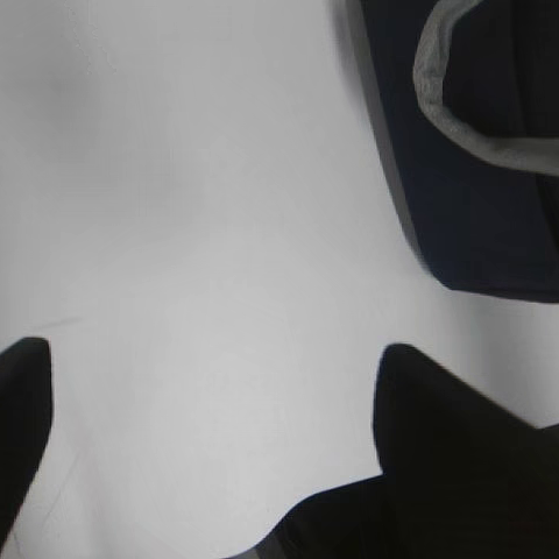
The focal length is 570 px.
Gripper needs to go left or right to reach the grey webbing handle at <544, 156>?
Right
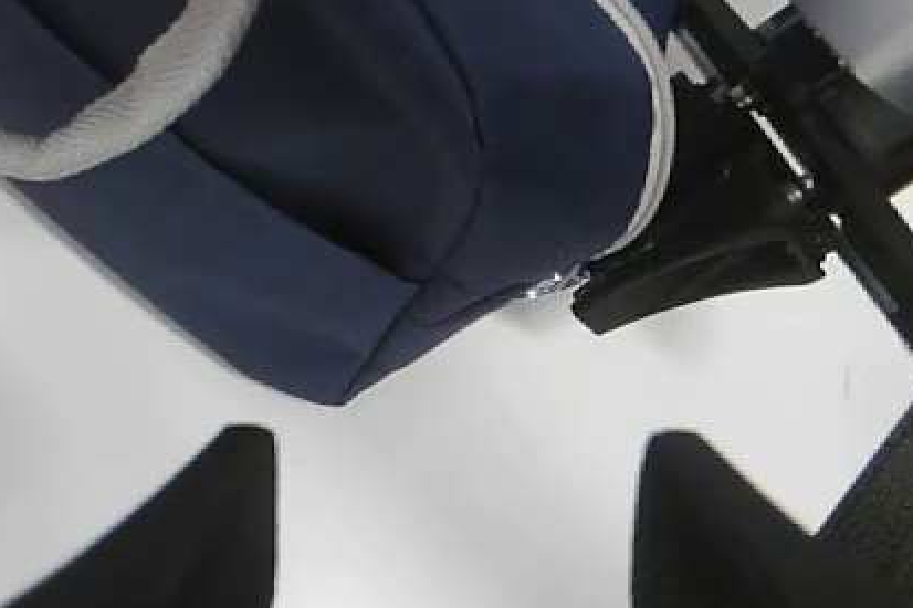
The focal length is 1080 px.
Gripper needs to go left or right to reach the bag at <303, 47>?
Left
